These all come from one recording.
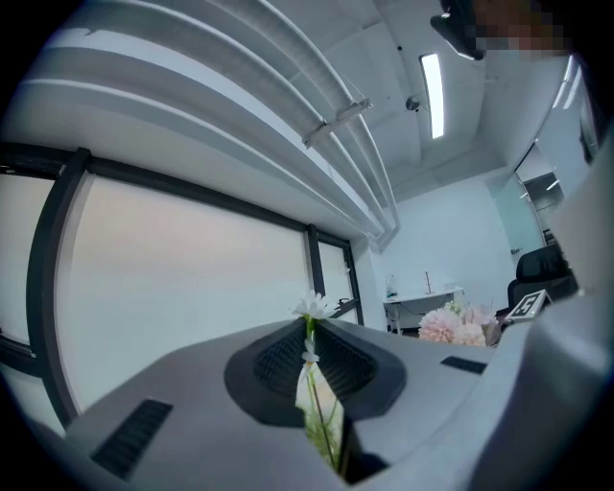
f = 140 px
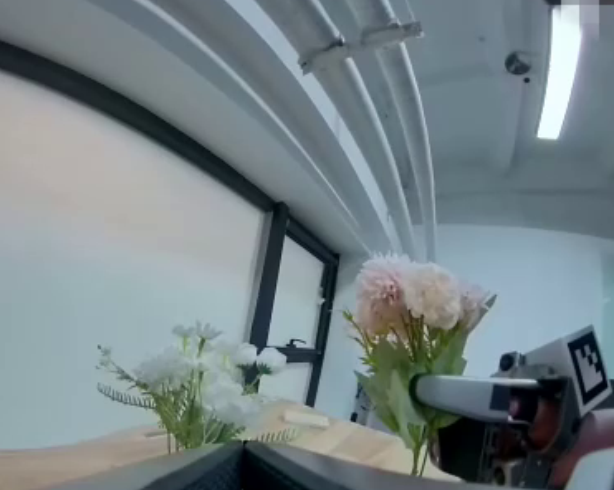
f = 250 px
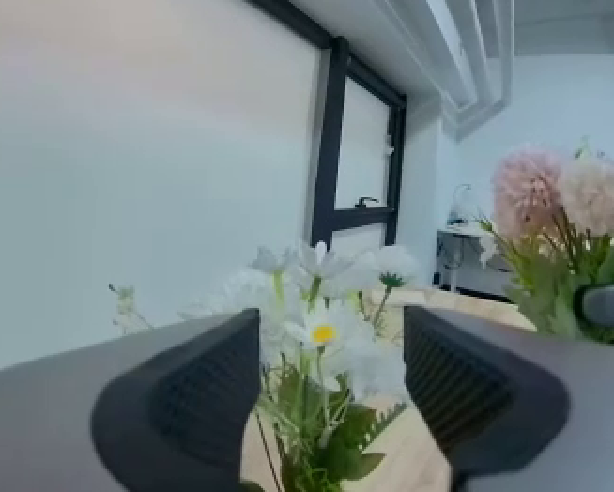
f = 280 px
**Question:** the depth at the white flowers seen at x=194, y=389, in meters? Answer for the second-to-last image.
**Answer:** Around 0.176 m.

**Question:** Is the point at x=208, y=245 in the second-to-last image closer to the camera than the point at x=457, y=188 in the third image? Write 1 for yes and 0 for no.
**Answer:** 1

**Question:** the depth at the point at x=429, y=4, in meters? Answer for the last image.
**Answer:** Around 0.965 m.

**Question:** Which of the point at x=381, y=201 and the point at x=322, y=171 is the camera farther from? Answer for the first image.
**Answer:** The point at x=381, y=201.

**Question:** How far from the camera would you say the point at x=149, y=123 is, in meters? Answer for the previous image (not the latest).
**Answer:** Around 0.841 m.

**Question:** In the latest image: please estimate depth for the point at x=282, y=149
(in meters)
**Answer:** Around 1.115 m.

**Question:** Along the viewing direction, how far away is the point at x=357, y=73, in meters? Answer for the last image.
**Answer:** Around 1.291 m.

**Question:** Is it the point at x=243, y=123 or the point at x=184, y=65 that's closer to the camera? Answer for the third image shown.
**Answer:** The point at x=184, y=65.

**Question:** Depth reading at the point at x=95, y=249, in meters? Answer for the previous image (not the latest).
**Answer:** Around 0.660 m.

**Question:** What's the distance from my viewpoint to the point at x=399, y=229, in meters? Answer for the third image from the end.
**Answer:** Around 2.503 m.

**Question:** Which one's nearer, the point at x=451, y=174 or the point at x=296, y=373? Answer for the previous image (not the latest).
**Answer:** The point at x=296, y=373.

